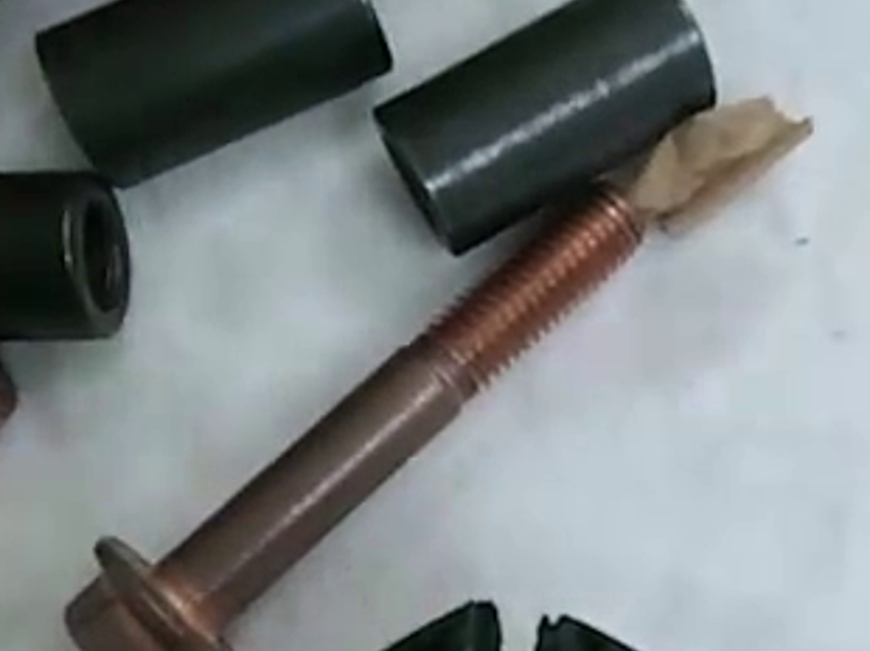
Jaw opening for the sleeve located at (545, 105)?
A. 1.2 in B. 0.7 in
B
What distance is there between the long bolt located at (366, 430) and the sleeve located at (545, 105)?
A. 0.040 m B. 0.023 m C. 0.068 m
A
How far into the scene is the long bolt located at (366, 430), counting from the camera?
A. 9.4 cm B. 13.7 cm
B
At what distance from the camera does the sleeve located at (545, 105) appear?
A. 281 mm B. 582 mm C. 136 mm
C
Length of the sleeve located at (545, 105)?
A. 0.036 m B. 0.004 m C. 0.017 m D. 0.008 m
A
